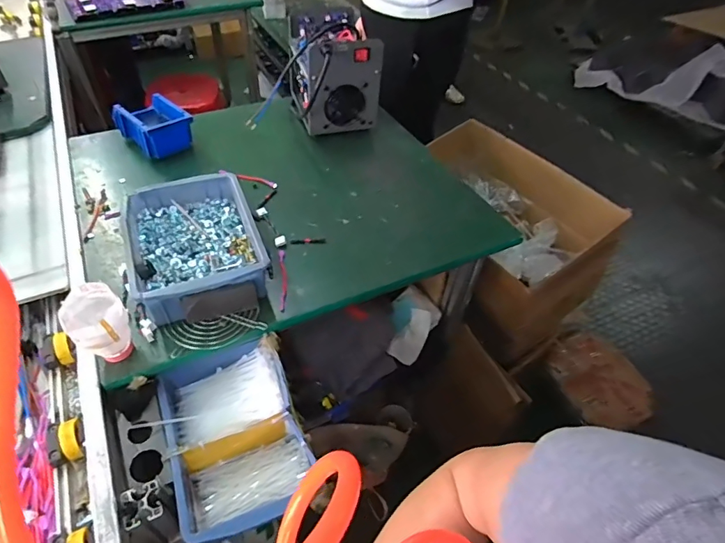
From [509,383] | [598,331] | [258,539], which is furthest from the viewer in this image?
[598,331]

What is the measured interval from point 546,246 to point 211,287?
0.993m

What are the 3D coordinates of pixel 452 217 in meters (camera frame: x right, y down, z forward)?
(0.154, -0.094, 0.799)

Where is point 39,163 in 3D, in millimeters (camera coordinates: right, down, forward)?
(-652, -219, 868)

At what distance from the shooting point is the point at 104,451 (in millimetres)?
503

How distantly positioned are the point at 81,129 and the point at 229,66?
0.940 metres

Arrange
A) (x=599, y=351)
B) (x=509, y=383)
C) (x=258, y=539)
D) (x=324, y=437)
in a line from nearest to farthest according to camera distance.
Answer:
(x=258, y=539) < (x=509, y=383) < (x=324, y=437) < (x=599, y=351)

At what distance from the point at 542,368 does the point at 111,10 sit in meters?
1.717

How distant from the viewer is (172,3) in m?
1.471

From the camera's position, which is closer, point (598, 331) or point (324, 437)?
point (324, 437)

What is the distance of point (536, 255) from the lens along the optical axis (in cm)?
125.5

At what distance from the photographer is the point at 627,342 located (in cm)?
172.7

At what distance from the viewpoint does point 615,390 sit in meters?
1.296

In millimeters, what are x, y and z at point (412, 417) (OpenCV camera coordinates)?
(137, 410, 1281)

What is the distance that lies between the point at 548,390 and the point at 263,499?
37.93 inches

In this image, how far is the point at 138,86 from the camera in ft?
7.821

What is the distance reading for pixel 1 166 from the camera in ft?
2.745

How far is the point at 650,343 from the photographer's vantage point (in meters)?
1.751

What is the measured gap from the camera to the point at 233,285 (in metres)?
0.615

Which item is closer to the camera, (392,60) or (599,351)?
(392,60)

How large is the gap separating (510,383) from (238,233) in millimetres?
650

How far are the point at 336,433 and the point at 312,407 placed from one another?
0.182m

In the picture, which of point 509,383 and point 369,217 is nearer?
point 369,217
